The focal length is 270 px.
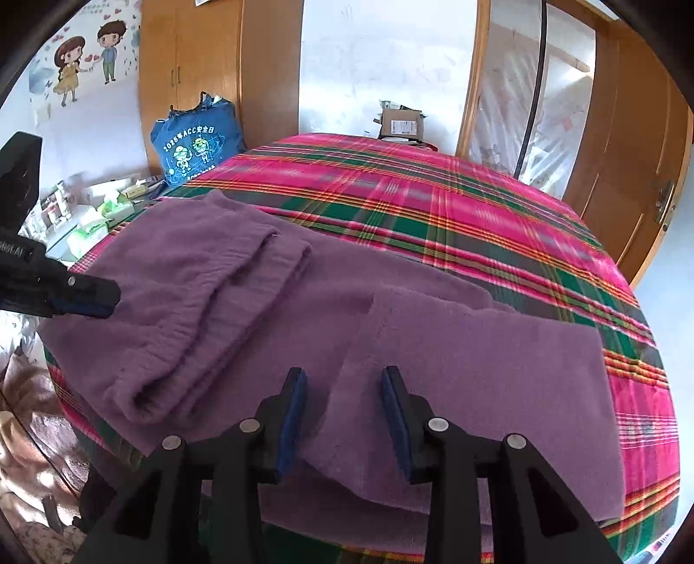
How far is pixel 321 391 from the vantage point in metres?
0.117

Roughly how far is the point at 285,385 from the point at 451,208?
0.307 metres

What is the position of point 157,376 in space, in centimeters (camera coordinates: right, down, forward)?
(-8.5, 3.3, 9.5)

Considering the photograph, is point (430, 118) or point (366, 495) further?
point (430, 118)

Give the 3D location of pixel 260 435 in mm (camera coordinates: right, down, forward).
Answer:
(-25, 39, 70)

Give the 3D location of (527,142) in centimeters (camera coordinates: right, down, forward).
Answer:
(114.6, -101.5, 114.8)

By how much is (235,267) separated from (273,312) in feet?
0.122

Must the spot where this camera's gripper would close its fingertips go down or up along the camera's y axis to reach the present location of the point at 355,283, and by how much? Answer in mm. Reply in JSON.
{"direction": "up", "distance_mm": 48}

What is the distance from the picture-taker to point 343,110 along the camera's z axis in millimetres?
1209

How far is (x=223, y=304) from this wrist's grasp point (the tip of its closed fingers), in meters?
0.076

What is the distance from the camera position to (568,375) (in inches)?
4.32

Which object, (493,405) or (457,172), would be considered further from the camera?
(457,172)

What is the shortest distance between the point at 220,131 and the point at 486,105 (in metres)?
1.475

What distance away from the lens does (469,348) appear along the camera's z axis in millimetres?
120

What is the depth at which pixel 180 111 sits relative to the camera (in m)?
0.533

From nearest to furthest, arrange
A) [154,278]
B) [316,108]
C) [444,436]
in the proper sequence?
[444,436] < [154,278] < [316,108]

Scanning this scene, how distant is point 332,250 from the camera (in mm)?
180

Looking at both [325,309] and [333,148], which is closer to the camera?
[325,309]

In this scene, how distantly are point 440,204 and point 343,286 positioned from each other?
9.04 inches

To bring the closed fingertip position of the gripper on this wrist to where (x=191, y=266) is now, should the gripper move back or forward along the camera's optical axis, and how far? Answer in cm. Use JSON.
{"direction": "forward", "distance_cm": 2.2}

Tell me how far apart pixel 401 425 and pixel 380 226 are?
0.695ft

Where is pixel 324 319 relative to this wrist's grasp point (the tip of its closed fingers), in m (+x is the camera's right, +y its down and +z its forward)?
(-0.012, -0.028, 0.016)

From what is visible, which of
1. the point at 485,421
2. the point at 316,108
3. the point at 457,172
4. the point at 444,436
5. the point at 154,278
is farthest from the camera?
the point at 316,108

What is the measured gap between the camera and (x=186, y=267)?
0.151 m

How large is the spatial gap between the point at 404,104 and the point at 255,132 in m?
0.779

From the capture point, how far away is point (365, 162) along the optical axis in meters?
0.421

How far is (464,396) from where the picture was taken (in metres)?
0.105
